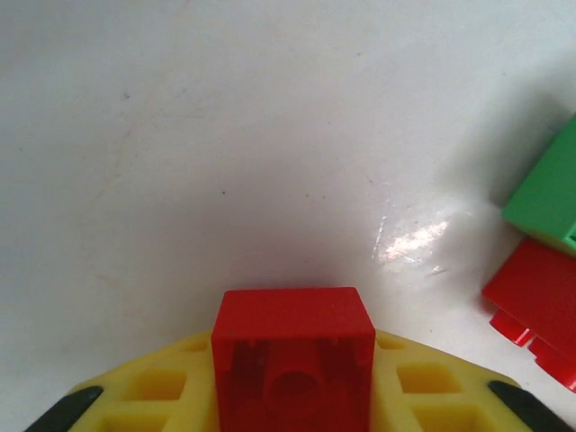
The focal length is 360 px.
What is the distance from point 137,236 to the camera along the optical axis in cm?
8.2

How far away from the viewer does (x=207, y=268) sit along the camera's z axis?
86mm

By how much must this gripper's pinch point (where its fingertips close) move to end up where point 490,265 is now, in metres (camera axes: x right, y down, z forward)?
(0.053, -0.021, 0.001)

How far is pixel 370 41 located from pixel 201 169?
0.153 ft

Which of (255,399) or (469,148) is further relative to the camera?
(469,148)

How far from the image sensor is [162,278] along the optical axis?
0.085 meters

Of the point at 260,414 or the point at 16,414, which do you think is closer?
the point at 260,414

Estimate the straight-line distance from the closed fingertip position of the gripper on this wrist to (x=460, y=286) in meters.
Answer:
0.048

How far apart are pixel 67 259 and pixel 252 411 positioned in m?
0.054

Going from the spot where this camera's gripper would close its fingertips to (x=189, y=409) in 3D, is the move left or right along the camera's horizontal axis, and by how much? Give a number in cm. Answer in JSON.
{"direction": "left", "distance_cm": 1.7}

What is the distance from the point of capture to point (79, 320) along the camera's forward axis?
3.37 inches

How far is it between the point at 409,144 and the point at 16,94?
85 mm

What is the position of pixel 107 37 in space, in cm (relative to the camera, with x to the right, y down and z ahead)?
(-3.7, -3.6, 7.1)

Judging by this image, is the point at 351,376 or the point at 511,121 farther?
the point at 511,121

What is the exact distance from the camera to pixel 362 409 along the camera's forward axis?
6.6 cm

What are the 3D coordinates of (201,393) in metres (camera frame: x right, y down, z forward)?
(-0.015, 0.030, 0.060)

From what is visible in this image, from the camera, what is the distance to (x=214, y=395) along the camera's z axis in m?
0.062

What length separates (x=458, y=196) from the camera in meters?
0.088

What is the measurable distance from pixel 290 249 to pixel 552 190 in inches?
2.36

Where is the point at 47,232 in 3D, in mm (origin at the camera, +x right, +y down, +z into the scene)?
(-55, 4, 79)

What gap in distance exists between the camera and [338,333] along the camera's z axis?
6.3cm

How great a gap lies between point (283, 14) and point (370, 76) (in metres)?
0.023

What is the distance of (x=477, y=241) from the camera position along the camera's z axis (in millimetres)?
92

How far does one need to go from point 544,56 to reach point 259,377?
0.095m
